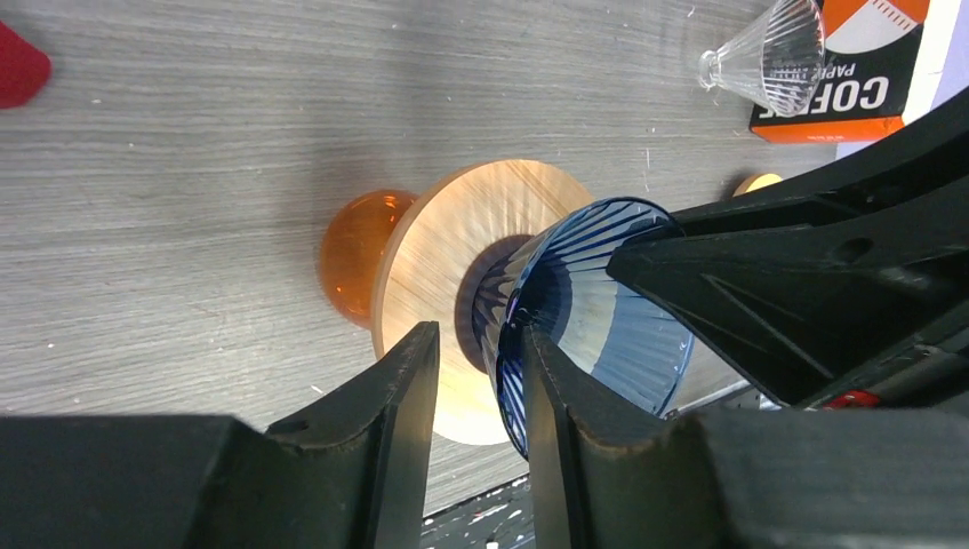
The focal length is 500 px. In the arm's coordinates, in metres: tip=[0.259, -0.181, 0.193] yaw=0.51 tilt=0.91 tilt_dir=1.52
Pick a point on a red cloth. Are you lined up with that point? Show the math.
Red cloth: pixel (25, 63)
Going straight down, the gripper lands at: (476, 337)
Error right in the picture ≈ -0.115 m
Error up in the picture ≈ 0.097 m
Picture right, in the arm's axes = (cos(yaw), sin(yaw)) = (cos(0.51), sin(0.51)) = (0.873, 0.488)
Picture up, in the arm's axes = (-sin(yaw), cos(yaw)) = (-0.488, 0.873)
Move = error right × picture right + error up × picture up = -0.115 × (0.873, 0.488) + 0.097 × (-0.488, 0.873) = (-0.148, 0.029) m
New position = tip + move = (0.259, -0.181) + (-0.148, 0.029) = (0.111, -0.152) m
Distance to move = √((-0.148)² + 0.029²) = 0.151 m
Lined up (within 0.02 m)? 0.151 ≥ 0.02, so no
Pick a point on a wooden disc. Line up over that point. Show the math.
Wooden disc: pixel (499, 200)
Going straight down, the gripper lands at: (476, 337)
Error right in the picture ≈ 0.035 m
Error up in the picture ≈ 0.041 m
Picture right, in the arm's axes = (cos(yaw), sin(yaw)) = (cos(0.51), sin(0.51)) = (0.873, 0.488)
Picture up, in the arm's axes = (-sin(yaw), cos(yaw)) = (-0.488, 0.873)
Move = error right × picture right + error up × picture up = 0.035 × (0.873, 0.488) + 0.041 × (-0.488, 0.873) = (0.011, 0.053) m
New position = tip + move = (0.259, -0.181) + (0.011, 0.053) = (0.270, -0.128) m
Distance to move = √(0.011² + 0.053²) = 0.054 m
Lined up before the move (within 0.02 m)? 0.054 ≥ 0.02, so no
